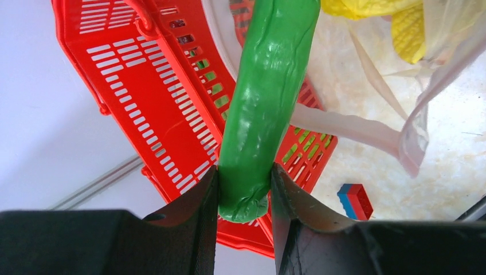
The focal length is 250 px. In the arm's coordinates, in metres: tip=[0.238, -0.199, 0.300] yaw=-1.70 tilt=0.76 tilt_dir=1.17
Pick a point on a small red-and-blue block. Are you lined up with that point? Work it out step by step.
Small red-and-blue block: at (351, 194)
Where the gripper would land if it went straight down: (397, 48)
Offset right in the image: about 0.020 m (measured in the arm's xy plane; from this camera angle, the point appears left of the landing spot)
Offset up in the image: about -0.261 m
Image right, in the arm's axes = (cos(yaw), sin(yaw)) = (cos(-1.70), sin(-1.70)) = (-0.129, -0.992)
Image up, in the arm's axes = (-sin(yaw), cos(yaw)) = (0.992, -0.129)
Move = offset right * image right + offset up * image up = 0.020 * (-0.129, -0.992) + (-0.261) * (0.992, -0.129) = (-0.261, 0.014) m
Target = tip + move = (0.238, -0.199) + (-0.261, 0.014) = (-0.023, -0.185) m
Length of the move = sqrt((-0.261)^2 + 0.014^2) = 0.261 m
Lined up (within 0.02 m)? 0.261 >= 0.02, so no
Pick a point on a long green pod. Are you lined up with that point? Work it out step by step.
Long green pod: at (284, 20)
Where the gripper would land if it went straight down: (397, 48)
Offset right in the image: about -0.001 m
Offset up in the image: about 0.079 m
Image right, in the arm's axes = (cos(yaw), sin(yaw)) = (cos(-1.70), sin(-1.70)) = (-0.129, -0.992)
Image up, in the arm's axes = (-sin(yaw), cos(yaw)) = (0.992, -0.129)
Move = offset right * image right + offset up * image up = -0.001 * (-0.129, -0.992) + 0.079 * (0.992, -0.129) = (0.078, -0.009) m
Target = tip + move = (0.238, -0.199) + (0.078, -0.009) = (0.316, -0.208) m
Length of the move = sqrt(0.078^2 + (-0.009)^2) = 0.079 m
Lined up (within 0.02 m)? 0.079 >= 0.02, so no
